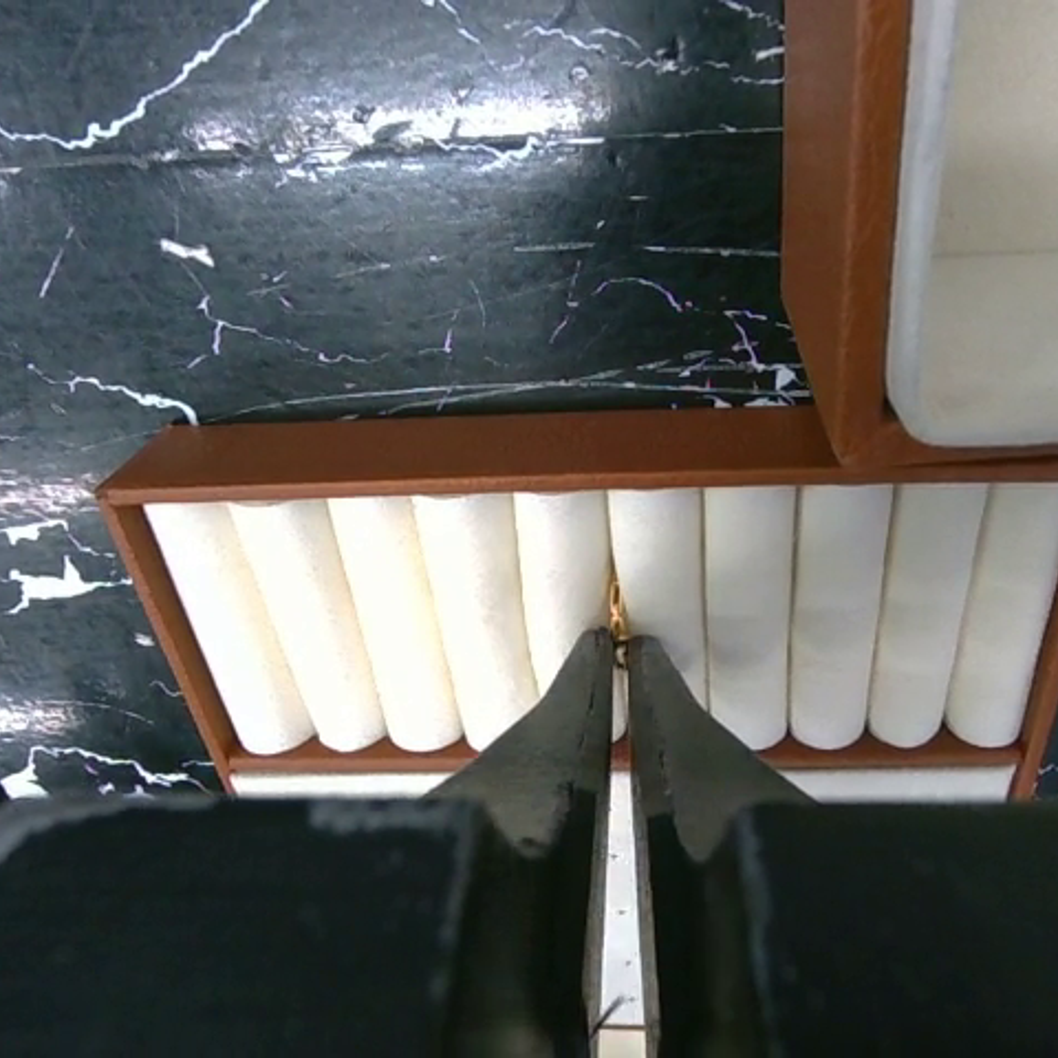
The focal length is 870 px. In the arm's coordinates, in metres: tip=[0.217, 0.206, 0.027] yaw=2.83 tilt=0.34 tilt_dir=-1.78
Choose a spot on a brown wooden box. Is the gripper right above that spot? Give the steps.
Brown wooden box: pixel (759, 446)
Where the gripper would land: (622, 584)
Error right in the picture ≈ 0.022 m
Error up in the picture ≈ 0.037 m
Picture right, in the arm's axes = (cos(yaw), sin(yaw)) = (cos(2.83), sin(2.83)) = (-0.952, 0.307)
Picture up, in the arm's axes = (-sin(yaw), cos(yaw)) = (-0.307, -0.952)
Move = error right × picture right + error up × picture up = 0.022 × (-0.952, 0.307) + 0.037 × (-0.307, -0.952) = (-0.032, -0.028) m
Goal = tip + move = (0.217, 0.206) + (-0.032, -0.028) = (0.185, 0.178) m
Distance to move = √((-0.032)² + (-0.028)²) = 0.043 m
Lined up (within 0.02 m)? 0.043 ≥ 0.02, so no
